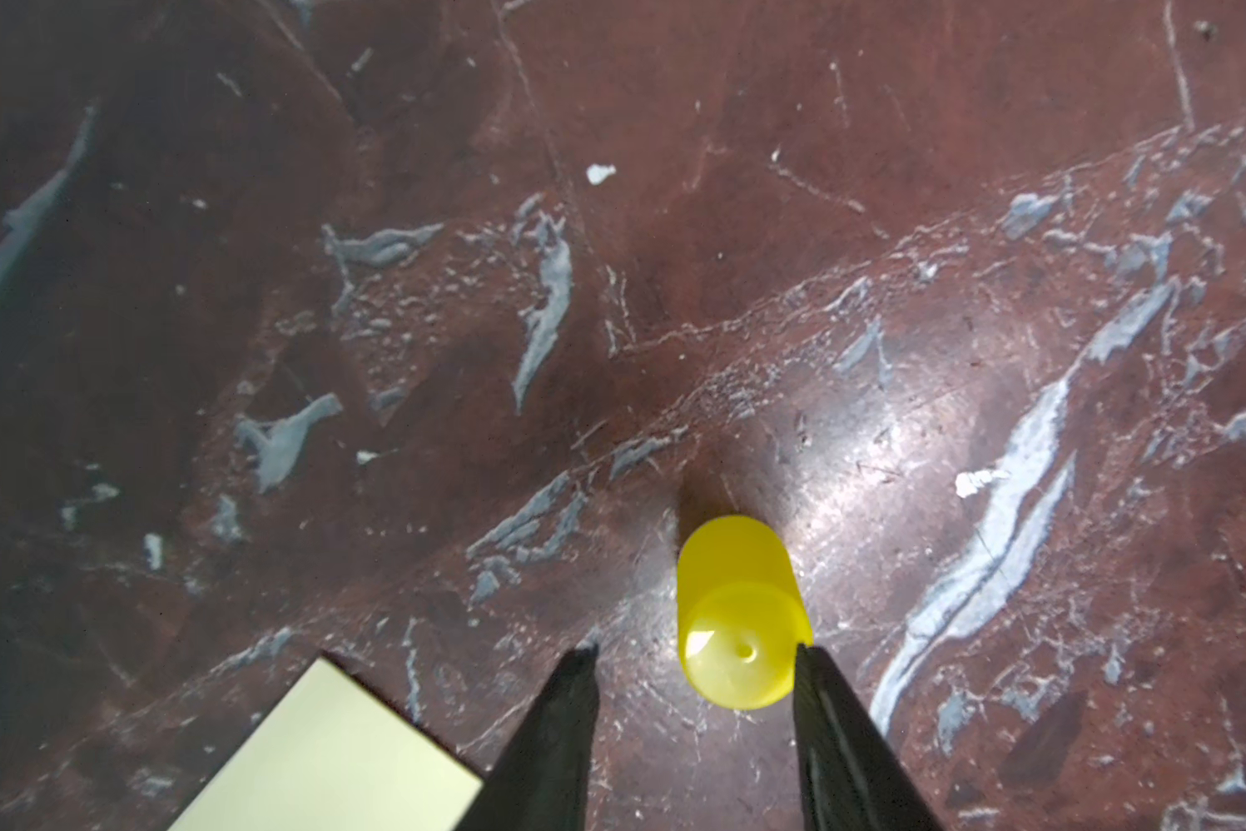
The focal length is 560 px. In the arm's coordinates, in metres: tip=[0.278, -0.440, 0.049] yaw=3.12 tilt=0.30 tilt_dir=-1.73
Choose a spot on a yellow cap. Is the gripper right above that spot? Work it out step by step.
Yellow cap: at (741, 608)
Where the gripper would land: (691, 642)
Offset right in the image: about 0.010 m
Offset up in the image: about 0.006 m
Image right, in the arm's axes = (cos(yaw), sin(yaw)) = (cos(3.12), sin(3.12)) = (-1.000, 0.022)
Image up, in the arm's axes = (-sin(yaw), cos(yaw)) = (-0.022, -1.000)
Move = offset right * image right + offset up * image up = 0.010 * (-1.000, 0.022) + 0.006 * (-0.022, -1.000) = (-0.010, -0.006) m
New position = tip + move = (0.278, -0.440) + (-0.010, -0.006) = (0.268, -0.446) m
Distance to move = sqrt((-0.010)^2 + (-0.006)^2) = 0.012 m
Lined up (within 0.02 m)? 0.012 < 0.02, so yes
